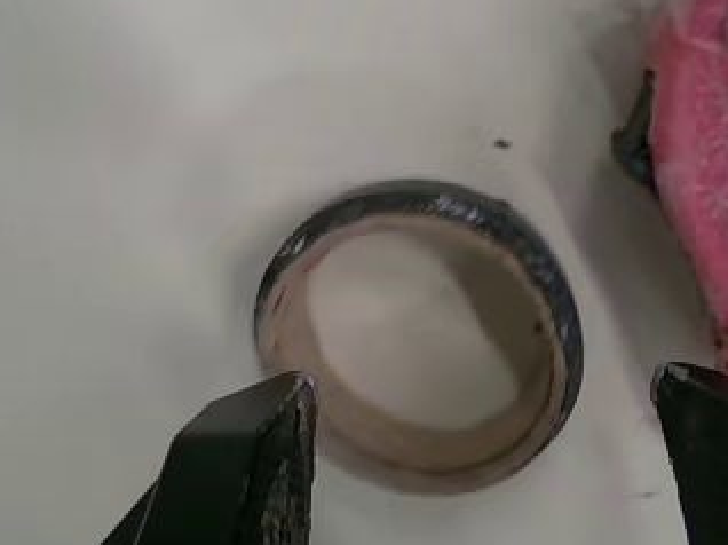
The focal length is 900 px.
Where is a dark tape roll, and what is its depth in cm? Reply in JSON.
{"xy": [390, 447], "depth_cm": 12.1}
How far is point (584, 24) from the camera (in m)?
0.102
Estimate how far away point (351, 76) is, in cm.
10.6
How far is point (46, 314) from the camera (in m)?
0.120
